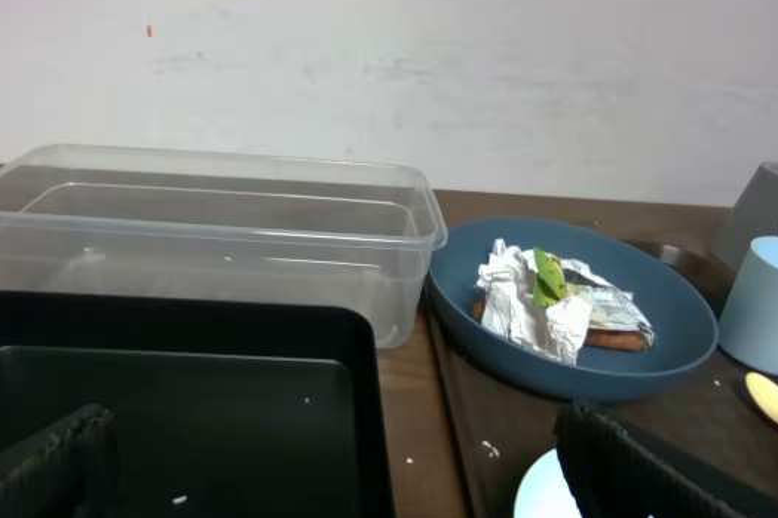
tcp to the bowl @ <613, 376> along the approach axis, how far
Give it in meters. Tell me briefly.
About 0.152m, forward only.
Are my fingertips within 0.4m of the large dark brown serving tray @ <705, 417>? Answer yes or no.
Yes.
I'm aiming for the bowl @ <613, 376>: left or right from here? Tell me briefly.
It's right for the bowl @ <613, 376>.
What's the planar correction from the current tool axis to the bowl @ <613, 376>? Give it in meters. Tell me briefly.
It's 0.165m to the right and 0.115m down.
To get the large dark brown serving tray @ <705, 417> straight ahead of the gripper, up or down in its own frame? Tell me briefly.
Shift down.
